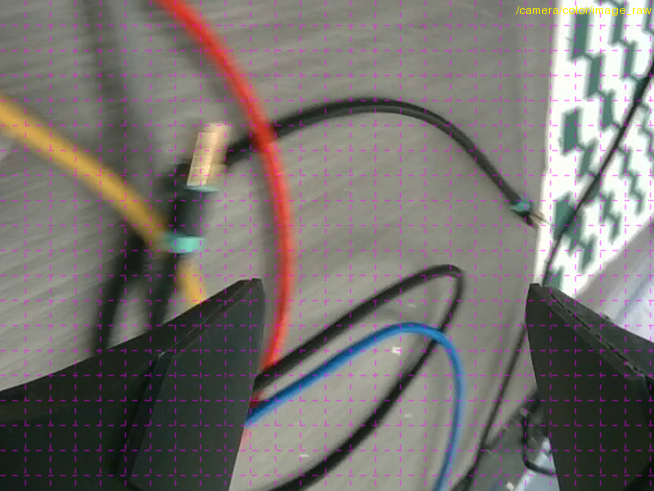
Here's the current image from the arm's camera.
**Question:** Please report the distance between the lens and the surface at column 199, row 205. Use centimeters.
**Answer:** 18 cm

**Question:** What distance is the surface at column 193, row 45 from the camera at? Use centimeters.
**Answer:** 20 cm

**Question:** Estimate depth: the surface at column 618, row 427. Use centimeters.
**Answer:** 8 cm

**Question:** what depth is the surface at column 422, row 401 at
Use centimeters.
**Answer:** 39 cm

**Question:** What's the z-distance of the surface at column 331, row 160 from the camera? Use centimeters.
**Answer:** 26 cm

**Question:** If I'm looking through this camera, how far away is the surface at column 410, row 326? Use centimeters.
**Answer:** 34 cm

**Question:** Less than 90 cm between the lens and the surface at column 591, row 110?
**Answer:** yep

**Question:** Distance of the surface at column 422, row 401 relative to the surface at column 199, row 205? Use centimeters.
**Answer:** 26 cm

